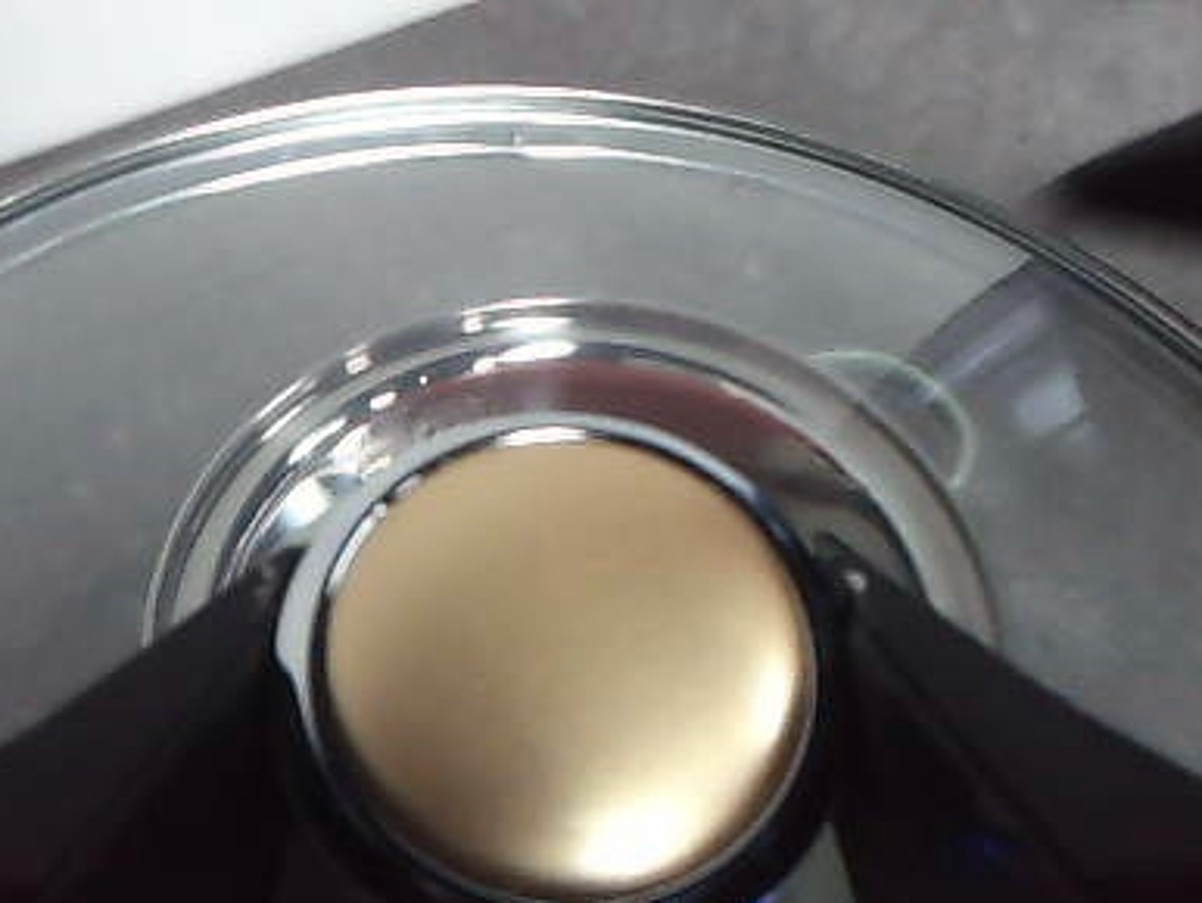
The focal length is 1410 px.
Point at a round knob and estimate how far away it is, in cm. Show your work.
Position in the image: (568, 664)
Opposite edges: (325, 672), (811, 672)
Apparent span = 811 − 325 = 486 px
Physical span ≈ 3.6 cm
Depth = focal length × physical span / apparent span = 1410 × 3.6 / 486 = 10.4 cm
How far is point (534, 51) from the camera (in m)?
0.852
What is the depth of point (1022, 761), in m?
0.091
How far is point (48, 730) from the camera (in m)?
0.093
